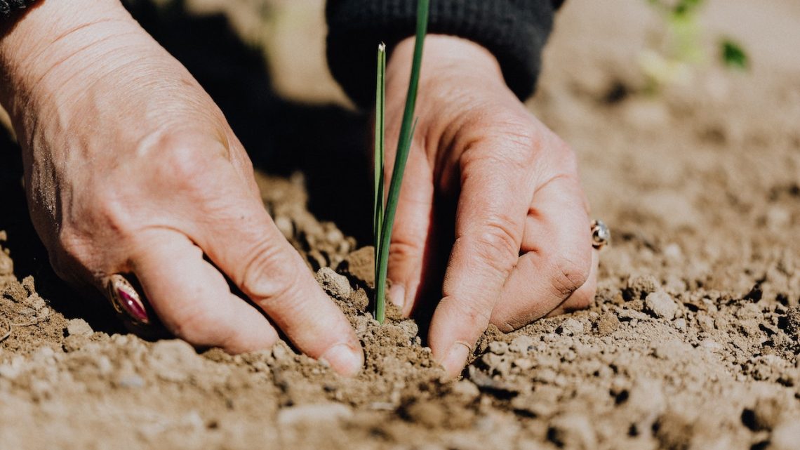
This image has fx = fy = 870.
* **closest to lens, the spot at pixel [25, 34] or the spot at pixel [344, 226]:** spot at pixel [25, 34]
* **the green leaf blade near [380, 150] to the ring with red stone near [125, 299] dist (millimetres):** 87
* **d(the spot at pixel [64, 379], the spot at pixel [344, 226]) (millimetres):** 151
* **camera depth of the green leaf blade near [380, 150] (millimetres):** 268
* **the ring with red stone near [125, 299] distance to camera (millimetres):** 255
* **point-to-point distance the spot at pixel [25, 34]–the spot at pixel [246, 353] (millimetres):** 132
